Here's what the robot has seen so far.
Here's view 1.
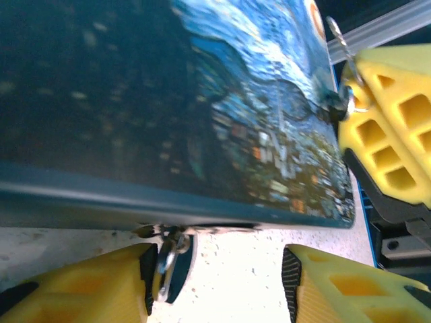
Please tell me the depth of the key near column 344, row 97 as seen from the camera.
~0.107 m

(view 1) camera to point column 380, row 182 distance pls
~0.112 m

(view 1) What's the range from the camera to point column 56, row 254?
~0.089 m

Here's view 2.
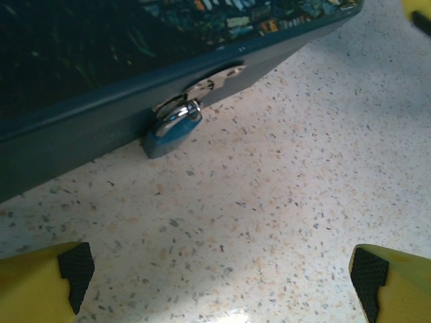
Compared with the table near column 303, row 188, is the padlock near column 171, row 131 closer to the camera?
Yes

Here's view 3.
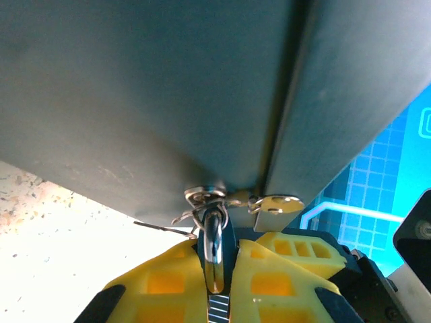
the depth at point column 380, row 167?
~0.647 m

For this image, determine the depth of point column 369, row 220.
~0.641 m

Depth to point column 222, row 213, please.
~0.074 m

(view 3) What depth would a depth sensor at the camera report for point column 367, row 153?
~0.655 m

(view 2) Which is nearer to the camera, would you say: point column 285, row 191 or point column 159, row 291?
Point column 159, row 291

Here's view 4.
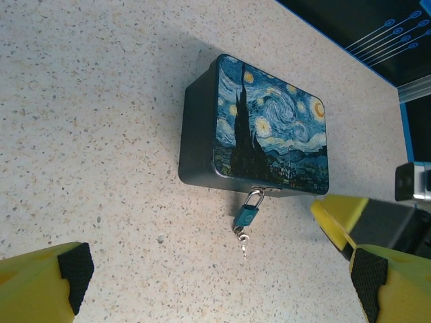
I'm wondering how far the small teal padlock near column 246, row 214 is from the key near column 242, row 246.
~0.049 m

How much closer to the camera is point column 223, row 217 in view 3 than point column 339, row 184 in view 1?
0.028 m

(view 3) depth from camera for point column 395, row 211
~0.631 m

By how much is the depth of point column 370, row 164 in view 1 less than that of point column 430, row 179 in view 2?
0.146 m

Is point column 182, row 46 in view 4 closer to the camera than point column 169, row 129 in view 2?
No

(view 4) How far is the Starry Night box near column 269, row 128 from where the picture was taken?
~0.282 m

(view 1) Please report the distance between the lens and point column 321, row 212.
~0.083 m

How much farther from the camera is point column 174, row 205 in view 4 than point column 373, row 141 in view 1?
0.175 m

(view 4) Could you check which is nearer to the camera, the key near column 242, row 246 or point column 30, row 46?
Point column 30, row 46

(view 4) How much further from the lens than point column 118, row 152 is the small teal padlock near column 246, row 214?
~0.041 m

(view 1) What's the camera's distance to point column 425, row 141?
~0.096 m

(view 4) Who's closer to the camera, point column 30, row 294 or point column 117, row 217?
Point column 30, row 294

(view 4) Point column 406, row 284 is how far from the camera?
~0.066 m

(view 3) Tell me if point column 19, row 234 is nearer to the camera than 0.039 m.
No

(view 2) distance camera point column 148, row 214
~0.121 m

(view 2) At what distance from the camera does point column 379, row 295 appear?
~0.077 m

